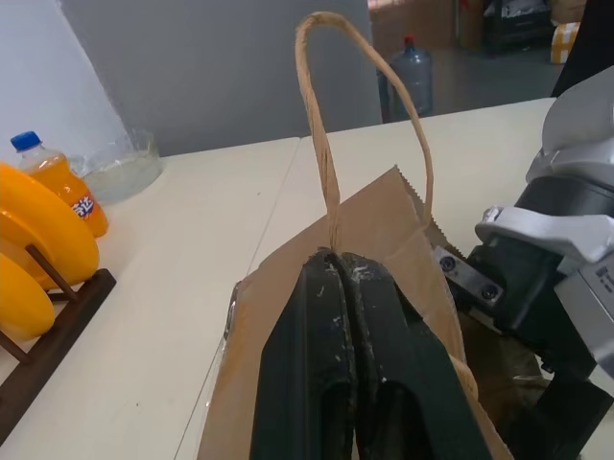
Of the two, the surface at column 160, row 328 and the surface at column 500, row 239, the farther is the surface at column 160, row 328.
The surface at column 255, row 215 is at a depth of 47.5 cm.
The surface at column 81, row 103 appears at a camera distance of 69.0 cm.
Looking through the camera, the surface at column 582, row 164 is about 15.9 cm away.
